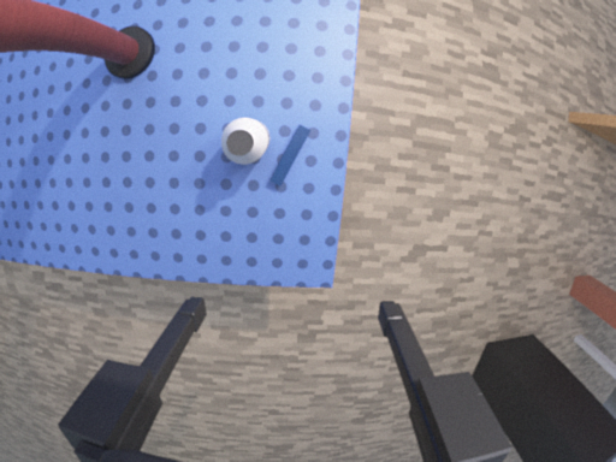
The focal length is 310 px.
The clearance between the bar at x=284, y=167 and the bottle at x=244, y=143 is 27 mm.
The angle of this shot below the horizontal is 70 degrees.
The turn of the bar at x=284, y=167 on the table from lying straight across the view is 62 degrees.
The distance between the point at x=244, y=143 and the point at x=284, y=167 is 136 mm.
